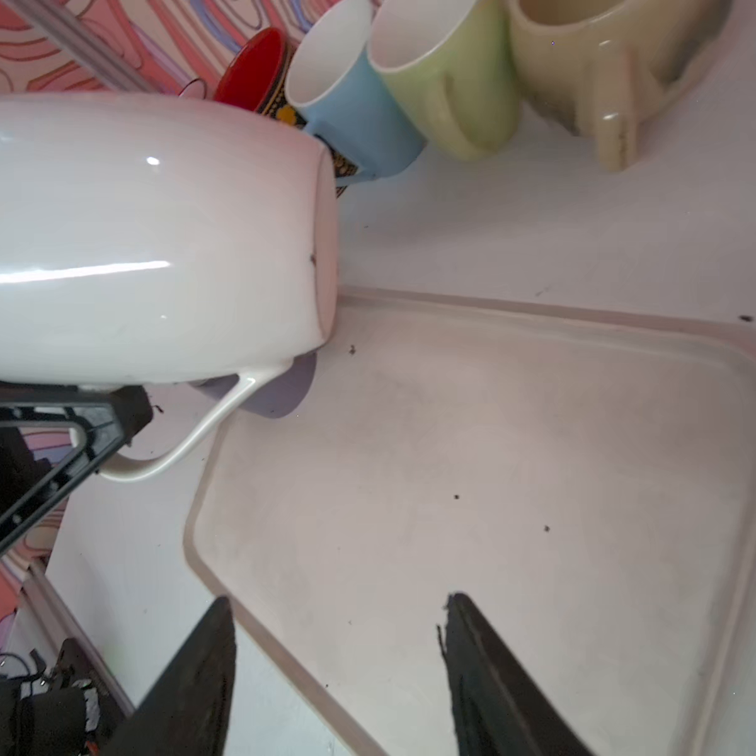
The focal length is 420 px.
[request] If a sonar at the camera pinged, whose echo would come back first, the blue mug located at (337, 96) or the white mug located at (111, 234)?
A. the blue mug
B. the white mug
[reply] B
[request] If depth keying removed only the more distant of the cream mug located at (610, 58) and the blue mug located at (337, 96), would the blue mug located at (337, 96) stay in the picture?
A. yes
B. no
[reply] B
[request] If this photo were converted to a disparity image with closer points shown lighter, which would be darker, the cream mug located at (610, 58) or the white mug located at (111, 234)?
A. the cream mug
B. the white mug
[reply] A
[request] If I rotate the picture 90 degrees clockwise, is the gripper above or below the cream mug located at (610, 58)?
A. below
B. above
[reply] B
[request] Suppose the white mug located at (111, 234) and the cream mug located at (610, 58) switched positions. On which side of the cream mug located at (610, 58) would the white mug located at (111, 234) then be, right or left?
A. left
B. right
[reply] B
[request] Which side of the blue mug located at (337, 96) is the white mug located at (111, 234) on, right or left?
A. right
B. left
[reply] B
